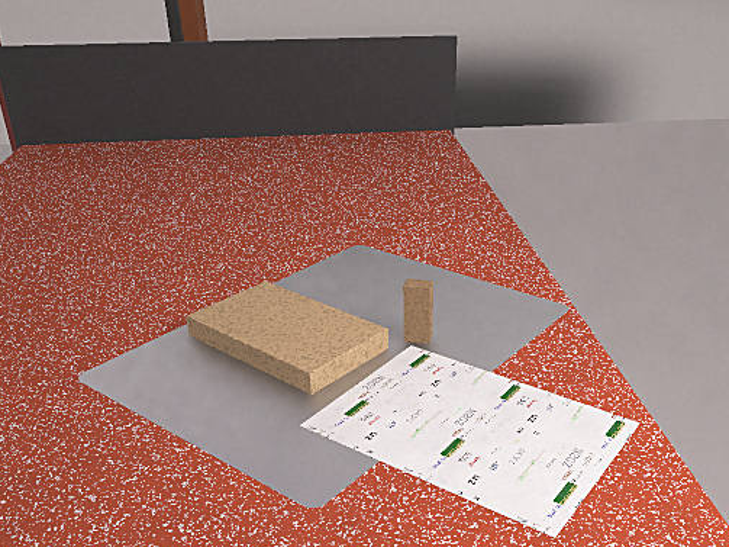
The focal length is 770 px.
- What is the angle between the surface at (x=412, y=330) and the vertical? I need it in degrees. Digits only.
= 0
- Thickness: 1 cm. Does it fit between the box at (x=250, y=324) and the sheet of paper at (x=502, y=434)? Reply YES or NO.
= YES
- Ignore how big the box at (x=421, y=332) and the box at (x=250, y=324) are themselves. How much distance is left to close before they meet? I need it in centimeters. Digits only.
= 3
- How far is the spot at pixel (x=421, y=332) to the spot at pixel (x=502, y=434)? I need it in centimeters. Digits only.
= 21
